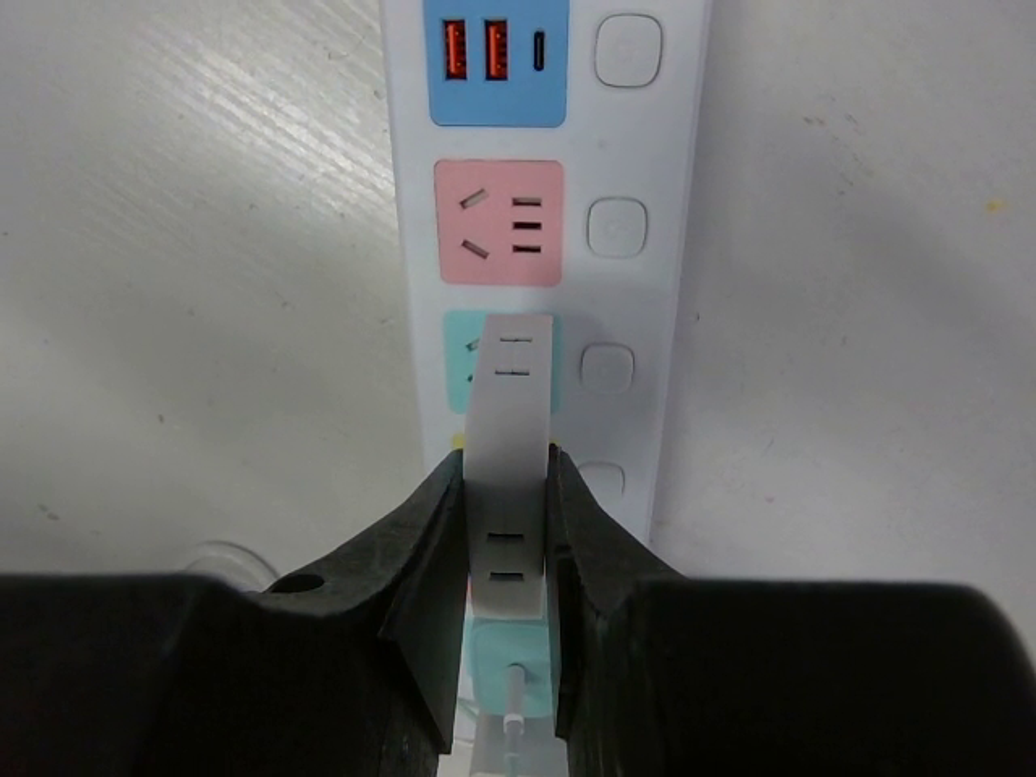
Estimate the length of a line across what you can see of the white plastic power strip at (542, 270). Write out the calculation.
Actual size ~ 7.5 cm
Endpoints: (407, 270), (680, 270)
Size in the image = 680 - 407 = 273 px
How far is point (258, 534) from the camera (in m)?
0.271
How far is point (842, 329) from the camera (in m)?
0.207
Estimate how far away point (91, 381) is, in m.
0.240
